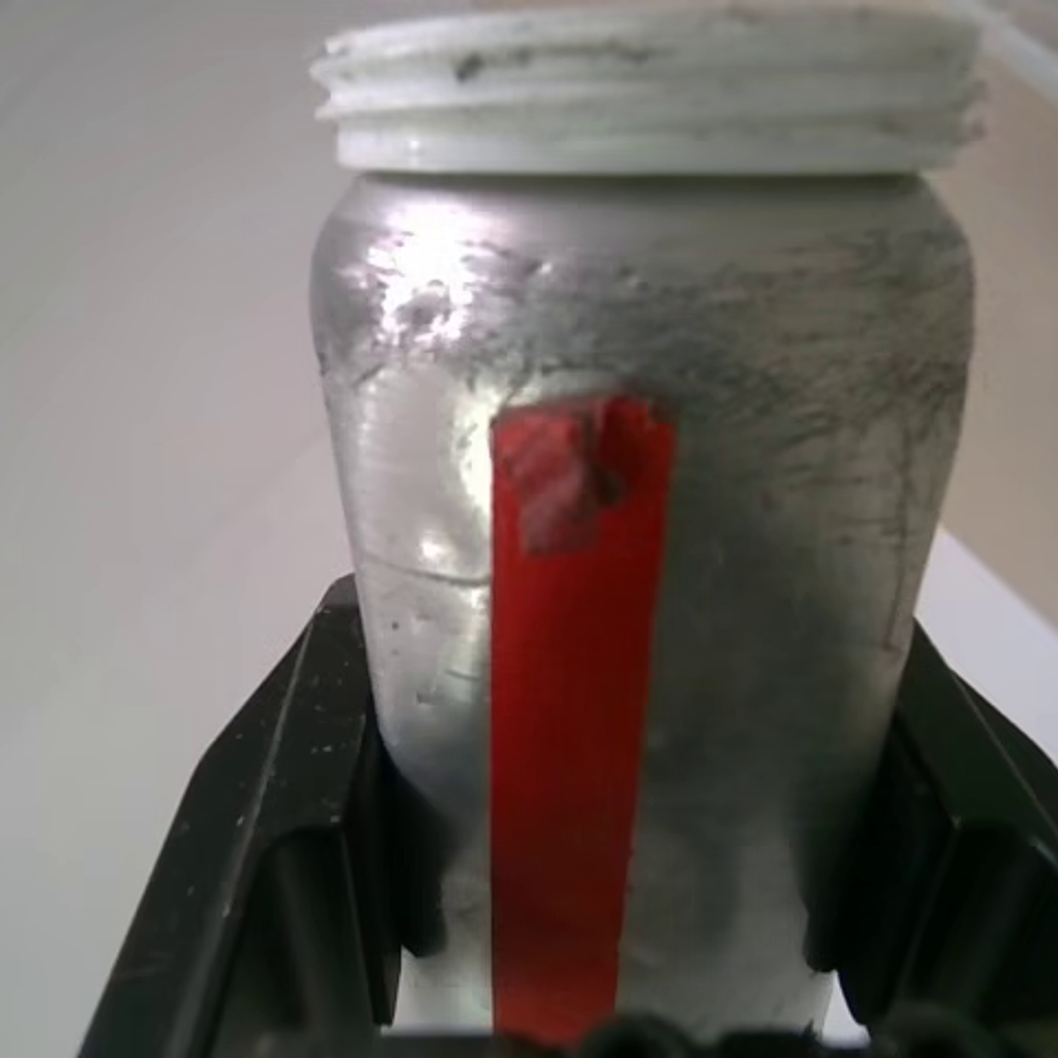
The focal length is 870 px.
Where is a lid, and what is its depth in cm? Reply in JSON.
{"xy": [455, 111], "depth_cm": 5.5}
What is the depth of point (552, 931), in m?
0.064
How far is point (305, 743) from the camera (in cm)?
6.4
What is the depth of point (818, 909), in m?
0.069
